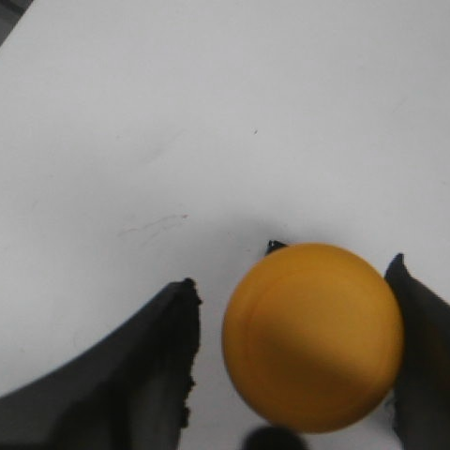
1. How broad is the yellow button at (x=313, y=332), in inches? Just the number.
1.5
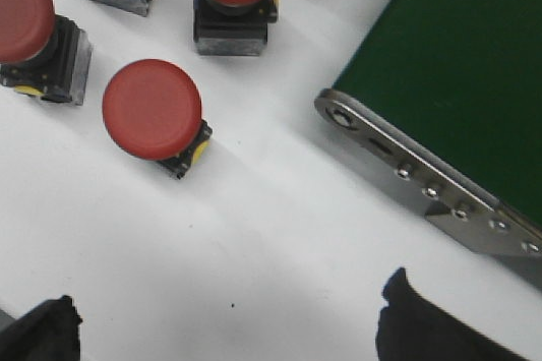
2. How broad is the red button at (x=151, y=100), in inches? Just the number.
1.5
